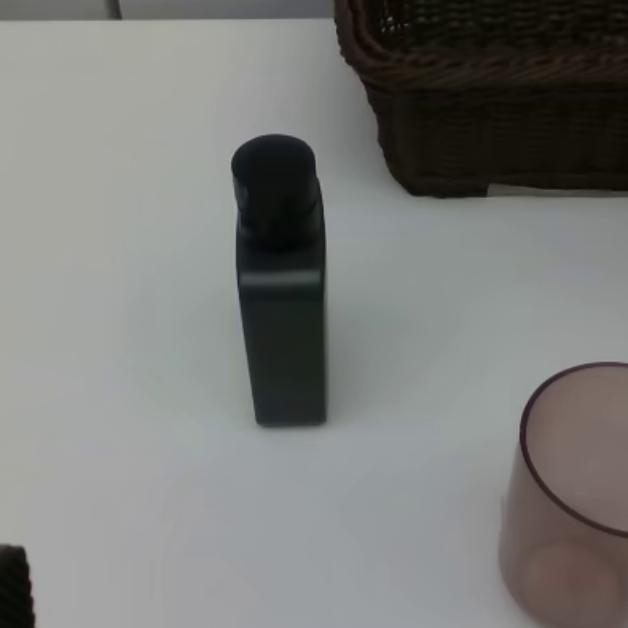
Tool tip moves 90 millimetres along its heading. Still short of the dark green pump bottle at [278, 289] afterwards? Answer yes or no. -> yes
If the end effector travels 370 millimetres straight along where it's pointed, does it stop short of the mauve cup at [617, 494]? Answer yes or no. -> no
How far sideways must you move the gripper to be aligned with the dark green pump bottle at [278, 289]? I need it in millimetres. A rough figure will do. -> It comes to 15 millimetres to the left.
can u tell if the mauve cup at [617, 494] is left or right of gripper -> I'm going with right.
